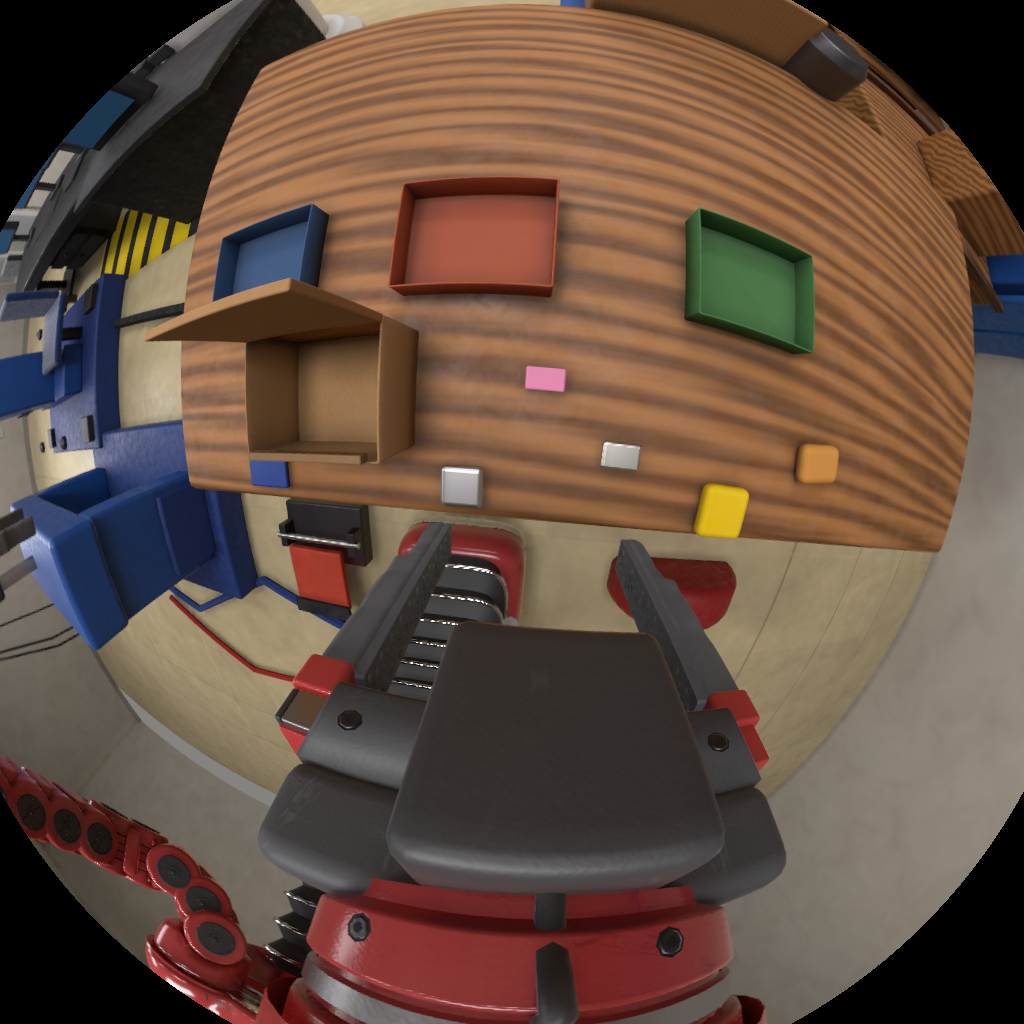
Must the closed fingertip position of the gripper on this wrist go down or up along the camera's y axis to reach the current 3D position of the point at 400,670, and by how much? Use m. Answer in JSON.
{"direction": "down", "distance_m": 0.424}

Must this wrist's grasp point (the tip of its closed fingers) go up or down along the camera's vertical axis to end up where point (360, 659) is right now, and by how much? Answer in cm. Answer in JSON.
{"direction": "down", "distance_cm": 2.0}

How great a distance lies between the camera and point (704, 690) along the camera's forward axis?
0.073m

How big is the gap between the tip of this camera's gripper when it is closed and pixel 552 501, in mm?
320

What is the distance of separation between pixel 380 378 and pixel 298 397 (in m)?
0.228

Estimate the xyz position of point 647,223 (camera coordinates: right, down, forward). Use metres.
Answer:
(0.184, -0.391, 0.338)

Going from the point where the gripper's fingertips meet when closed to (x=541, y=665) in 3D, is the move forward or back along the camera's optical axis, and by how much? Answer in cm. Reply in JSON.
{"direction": "back", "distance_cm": 12.6}

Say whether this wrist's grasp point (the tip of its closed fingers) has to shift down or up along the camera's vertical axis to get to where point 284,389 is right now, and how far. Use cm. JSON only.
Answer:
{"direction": "up", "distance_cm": 19.3}

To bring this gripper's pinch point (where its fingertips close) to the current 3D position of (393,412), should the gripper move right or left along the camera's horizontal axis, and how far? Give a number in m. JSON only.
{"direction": "left", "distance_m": 0.146}

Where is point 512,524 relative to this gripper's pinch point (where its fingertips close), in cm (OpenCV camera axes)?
(-0.9, 3.0, 115.0)

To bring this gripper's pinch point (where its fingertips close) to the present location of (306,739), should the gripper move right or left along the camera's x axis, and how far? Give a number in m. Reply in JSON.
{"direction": "left", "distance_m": 0.046}

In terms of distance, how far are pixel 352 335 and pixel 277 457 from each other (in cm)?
20.0

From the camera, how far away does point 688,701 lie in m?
0.074

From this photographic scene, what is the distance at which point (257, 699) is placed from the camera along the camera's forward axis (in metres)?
1.961

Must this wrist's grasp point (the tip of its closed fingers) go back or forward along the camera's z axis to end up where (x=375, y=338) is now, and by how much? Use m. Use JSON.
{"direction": "forward", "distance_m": 0.248}

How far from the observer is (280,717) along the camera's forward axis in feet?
0.177

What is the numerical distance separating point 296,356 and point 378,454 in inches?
10.11

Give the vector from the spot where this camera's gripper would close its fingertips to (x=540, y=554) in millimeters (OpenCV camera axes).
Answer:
(99, 148, 1186)

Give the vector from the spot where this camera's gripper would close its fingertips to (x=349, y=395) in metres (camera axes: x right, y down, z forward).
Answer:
(-0.242, -0.182, 0.277)

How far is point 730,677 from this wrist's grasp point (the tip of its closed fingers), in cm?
10.8
